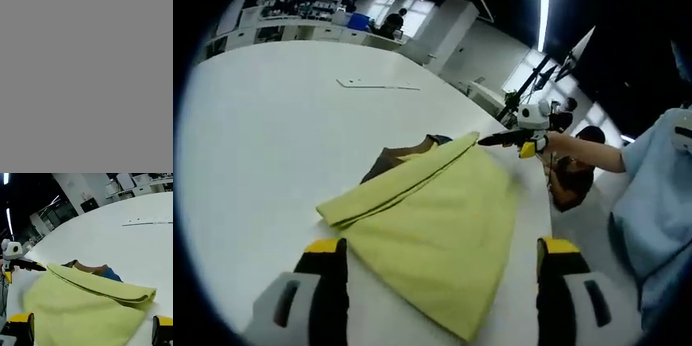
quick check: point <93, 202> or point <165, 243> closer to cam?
point <165, 243>
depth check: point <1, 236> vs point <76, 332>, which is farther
point <1, 236>
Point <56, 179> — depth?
263.3 cm
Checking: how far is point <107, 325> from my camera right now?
12.6 cm
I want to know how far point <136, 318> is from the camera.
11.4 cm
